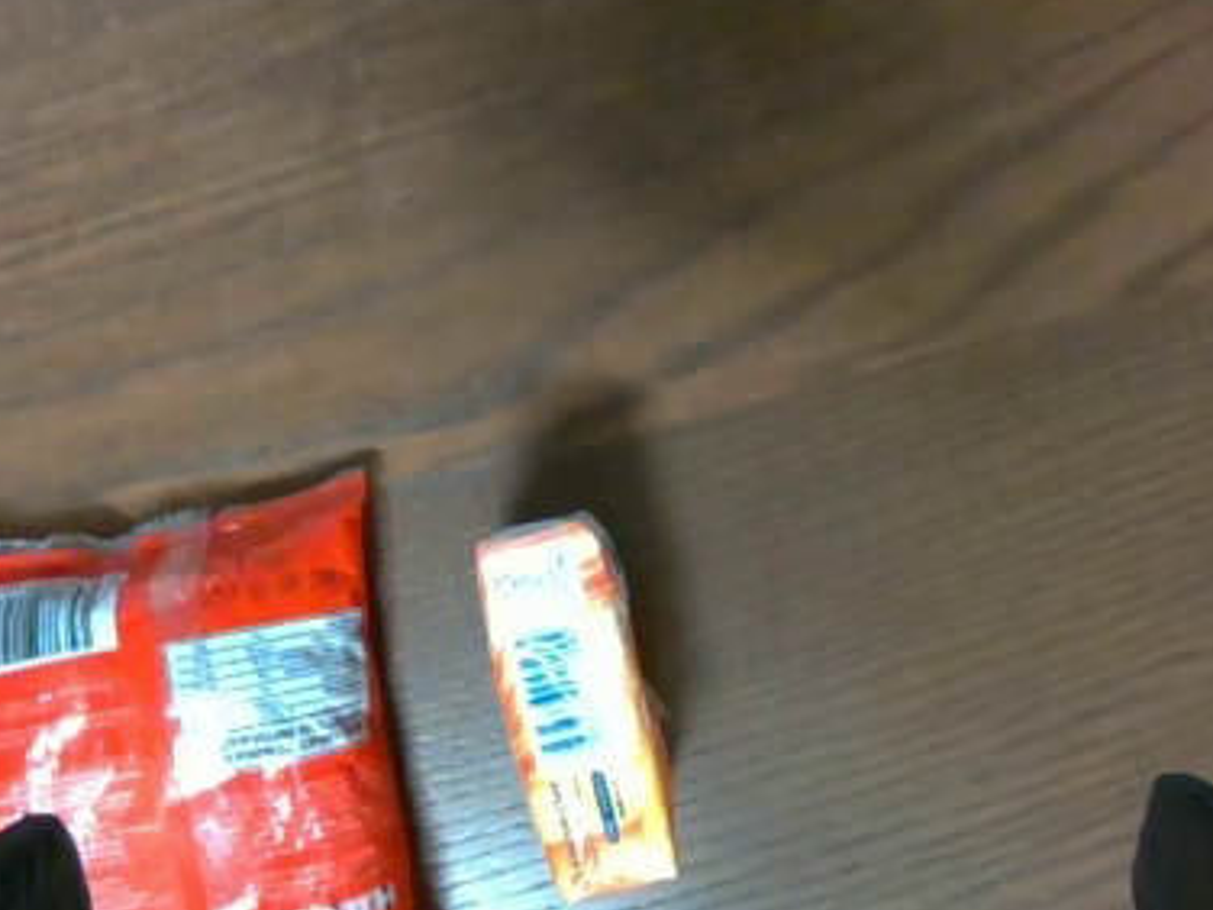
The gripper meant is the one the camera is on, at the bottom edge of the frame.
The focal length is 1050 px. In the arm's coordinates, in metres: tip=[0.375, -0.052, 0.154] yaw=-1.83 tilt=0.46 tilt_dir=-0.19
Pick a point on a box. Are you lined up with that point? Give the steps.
Box: at (579, 705)
Spot straight below the gripper: (606, 699)
Offset right in the image ≈ -0.005 m
Offset up in the image ≈ -0.001 m
Image right, in the arm's axes = (cos(yaw), sin(yaw)) = (cos(-1.83), sin(-1.83)) = (-0.256, -0.967)
Image up, in the arm's axes = (-sin(yaw), cos(yaw)) = (0.967, -0.256)
Move = offset right × image right + offset up × image up = -0.005 × (-0.256, -0.967) + (-0.001) × (0.967, -0.256) = (0.000, 0.005) m
Target = tip + move = (0.375, -0.052) + (0.000, 0.005) = (0.375, -0.047) m
Length of the move = √(0.000² + 0.005²) = 0.005 m
Lined up (within 0.02 m)? 0.005 < 0.02, so yes
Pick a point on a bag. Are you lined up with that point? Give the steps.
Bag: at (208, 801)
Spot straight below the gripper: (606, 699)
Offset right in the image ≈ -0.089 m
Offset up in the image ≈ -0.028 m
Image right, in the arm's axes = (cos(yaw), sin(yaw)) = (cos(-1.83), sin(-1.83)) = (-0.256, -0.967)
Image up, in the arm's axes = (-sin(yaw), cos(yaw)) = (0.967, -0.256)
Move = offset right × image right + offset up × image up = -0.089 × (-0.256, -0.967) + (-0.028) × (0.967, -0.256) = (-0.004, 0.093) m
Target = tip + move = (0.375, -0.052) + (-0.004, 0.093) = (0.371, 0.041) m
Length of the move = √((-0.004)² + 0.093²) = 0.093 m
Lined up (within 0.02 m)? 0.093 ≥ 0.02, so no
